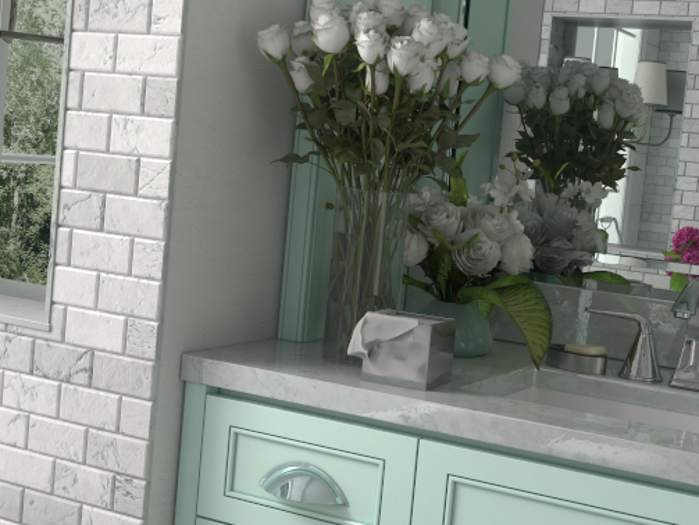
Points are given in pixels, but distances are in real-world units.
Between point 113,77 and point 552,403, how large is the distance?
0.99 metres

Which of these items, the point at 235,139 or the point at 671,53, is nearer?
the point at 235,139

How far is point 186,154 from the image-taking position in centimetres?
205

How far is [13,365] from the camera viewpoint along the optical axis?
2.20 metres

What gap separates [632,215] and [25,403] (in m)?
1.21

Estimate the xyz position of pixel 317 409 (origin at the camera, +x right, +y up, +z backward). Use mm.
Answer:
(-52, -241, -2034)

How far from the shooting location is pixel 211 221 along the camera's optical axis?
2138 mm

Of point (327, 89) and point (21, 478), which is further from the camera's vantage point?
point (21, 478)

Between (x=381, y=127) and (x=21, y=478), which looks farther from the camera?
(x=21, y=478)

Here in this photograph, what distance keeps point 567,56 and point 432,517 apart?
1.07 m

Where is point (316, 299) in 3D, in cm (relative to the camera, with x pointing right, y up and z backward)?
(-6, -7, -235)

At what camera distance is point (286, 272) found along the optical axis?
234cm

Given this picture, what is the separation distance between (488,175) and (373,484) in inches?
34.7

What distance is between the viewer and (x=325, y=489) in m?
1.97

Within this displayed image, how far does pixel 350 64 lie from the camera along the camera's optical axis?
2077 millimetres

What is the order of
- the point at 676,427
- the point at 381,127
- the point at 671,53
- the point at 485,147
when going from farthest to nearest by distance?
the point at 485,147 → the point at 671,53 → the point at 676,427 → the point at 381,127

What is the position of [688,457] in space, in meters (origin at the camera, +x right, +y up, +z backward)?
(0.47, -0.27, -1.69)

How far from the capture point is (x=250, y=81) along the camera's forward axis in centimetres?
219

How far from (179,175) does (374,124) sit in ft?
1.09

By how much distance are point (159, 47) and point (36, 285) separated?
63 centimetres

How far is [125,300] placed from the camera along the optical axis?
207 cm

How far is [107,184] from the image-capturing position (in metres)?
2.08

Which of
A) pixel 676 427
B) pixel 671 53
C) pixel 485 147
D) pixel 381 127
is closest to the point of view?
pixel 381 127
